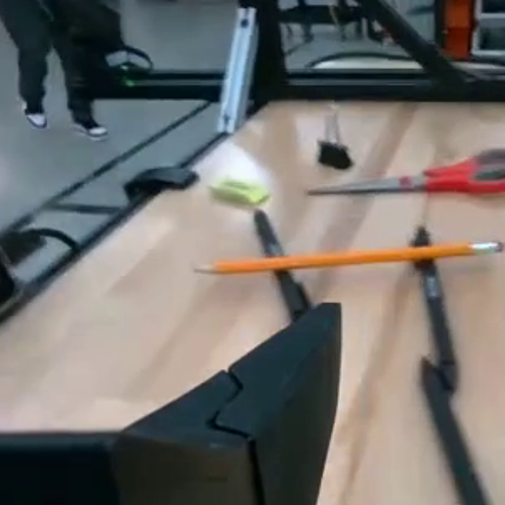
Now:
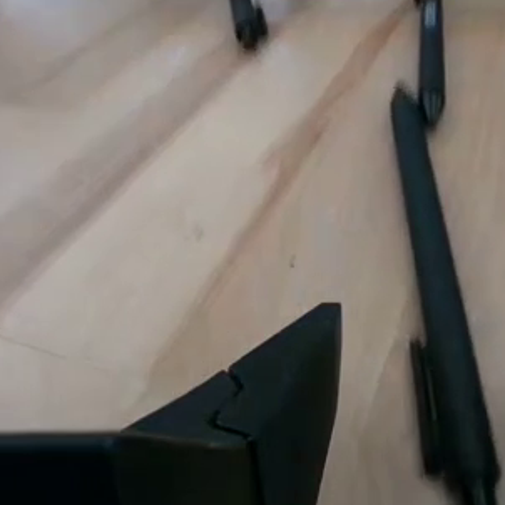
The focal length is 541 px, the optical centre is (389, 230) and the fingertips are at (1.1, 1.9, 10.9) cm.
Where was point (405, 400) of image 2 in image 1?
out of view
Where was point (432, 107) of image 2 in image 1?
[451, 377]
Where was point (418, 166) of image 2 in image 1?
[448, 421]
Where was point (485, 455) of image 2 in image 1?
out of view
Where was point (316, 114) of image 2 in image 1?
[367, 386]
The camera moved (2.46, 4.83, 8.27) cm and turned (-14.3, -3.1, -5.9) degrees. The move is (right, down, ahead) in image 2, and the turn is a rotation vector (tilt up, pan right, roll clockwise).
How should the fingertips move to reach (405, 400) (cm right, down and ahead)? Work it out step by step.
In image 1: out of view, so can't triangulate
Estimated depth ≈ 11.3 cm
Right of the camera = (x - centre x) · depth / focal length = (405 - 389) · 11.3 / 541 = 0.3 cm
Down from the camera = (y - centre y) · depth / focal length = (400 - 230) · 11.3 / 541 = 3.6 cm
Offset = (right, down, depth) - fingertips = (0.3, 3.6, 11.3) - (1.1, 1.9, 10.9) = (-0.8, 1.7, 0.4) cm
Between the fingers? maybe
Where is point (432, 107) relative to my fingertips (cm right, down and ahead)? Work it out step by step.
In image 1: (451, 377)
Lens distortion: small
Corrected for the turn = (451, 377) rotated by (14.3, 3.1, 5.9) degrees = (470, 246)
Shift in y = 246 - 107 = 139 px
Pixels from centre = 246 - 230 = 16 px
Depth = (focal length · move down - pixels from centre · move ahead) / shift = (541 · 4.83 - 16 · 8.27) / 139 = (2613.03 - 132.32) / 139 = 2480.71 / 139 = 17.8 cm
Right of the camera = (x - centre x) · depth / focal length = (432 - 389) · 17.8 / 541 = 1.4 cm
Down from the camera = (y - centre y) · depth / focal length = (107 - 230) · 17.8 / 541 = -4.0 cm
Offset = (right, down, depth) - fingertips = (1.4, -4.0, 17.8) - (1.1, 1.9, 10.9) = (0.3, -5.9, 6.9) cm
Between the fingers? no
